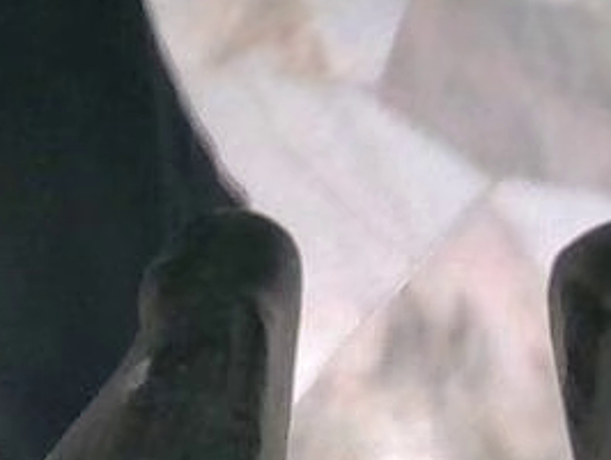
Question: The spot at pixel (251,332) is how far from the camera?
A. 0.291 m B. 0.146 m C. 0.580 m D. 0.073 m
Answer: D

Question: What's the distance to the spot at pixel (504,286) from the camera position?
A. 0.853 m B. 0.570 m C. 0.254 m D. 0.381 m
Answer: A

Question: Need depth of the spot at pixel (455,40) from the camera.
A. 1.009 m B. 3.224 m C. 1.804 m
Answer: A

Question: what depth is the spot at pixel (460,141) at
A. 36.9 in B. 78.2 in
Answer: A

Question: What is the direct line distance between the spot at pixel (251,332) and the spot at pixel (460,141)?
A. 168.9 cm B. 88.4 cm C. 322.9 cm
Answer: B

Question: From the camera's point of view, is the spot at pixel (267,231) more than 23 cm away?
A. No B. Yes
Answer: A

